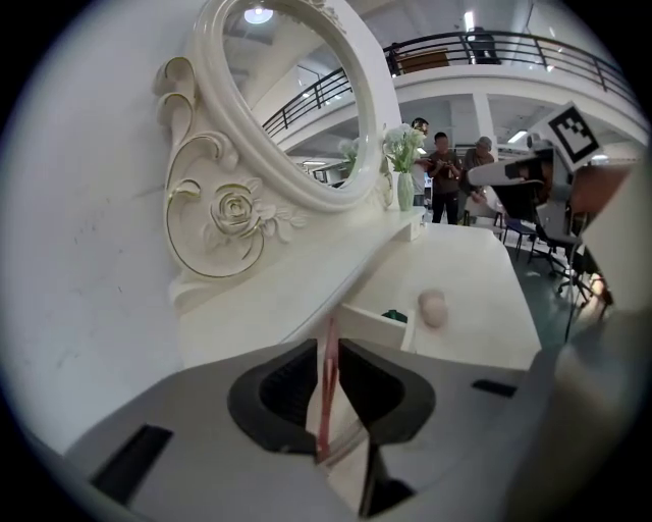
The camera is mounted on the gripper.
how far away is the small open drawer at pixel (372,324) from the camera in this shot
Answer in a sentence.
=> I'd estimate 0.158 m.
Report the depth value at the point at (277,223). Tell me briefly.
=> Looks like 0.231 m.
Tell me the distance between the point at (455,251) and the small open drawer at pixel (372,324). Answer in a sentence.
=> It's about 0.386 m.
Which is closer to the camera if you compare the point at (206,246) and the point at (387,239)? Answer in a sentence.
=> The point at (206,246) is closer to the camera.
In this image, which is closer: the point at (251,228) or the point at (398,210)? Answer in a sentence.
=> It's the point at (251,228).
